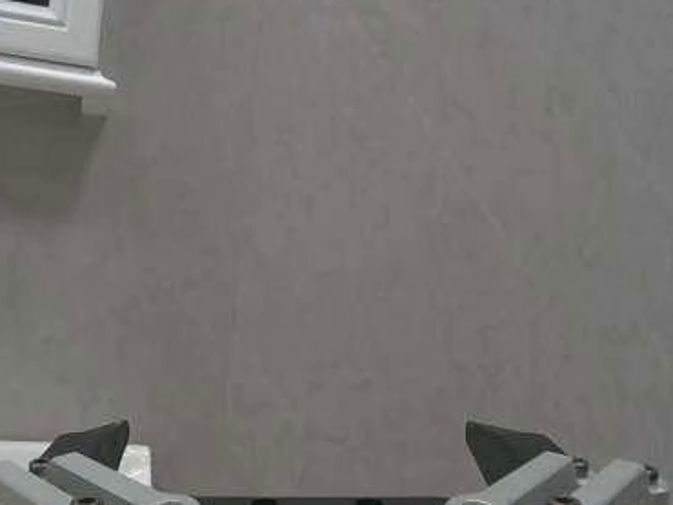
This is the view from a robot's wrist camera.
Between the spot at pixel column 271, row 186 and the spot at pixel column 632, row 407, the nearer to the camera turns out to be the spot at pixel column 271, row 186.
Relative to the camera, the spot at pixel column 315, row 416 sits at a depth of 34.1 inches.
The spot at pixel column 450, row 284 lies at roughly 36.7 inches from the camera.
